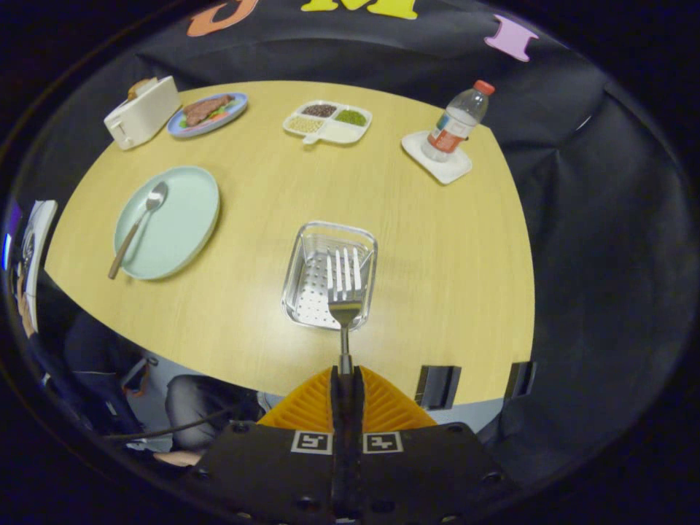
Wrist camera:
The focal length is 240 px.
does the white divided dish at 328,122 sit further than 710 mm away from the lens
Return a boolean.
false
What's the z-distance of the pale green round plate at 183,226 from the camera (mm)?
289 mm
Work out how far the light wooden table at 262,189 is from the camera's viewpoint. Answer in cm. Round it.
34 cm
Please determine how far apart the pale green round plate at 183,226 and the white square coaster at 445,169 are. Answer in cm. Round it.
47 cm
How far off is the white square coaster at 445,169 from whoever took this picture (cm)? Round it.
39 cm
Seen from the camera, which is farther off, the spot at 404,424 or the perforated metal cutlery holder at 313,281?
the perforated metal cutlery holder at 313,281
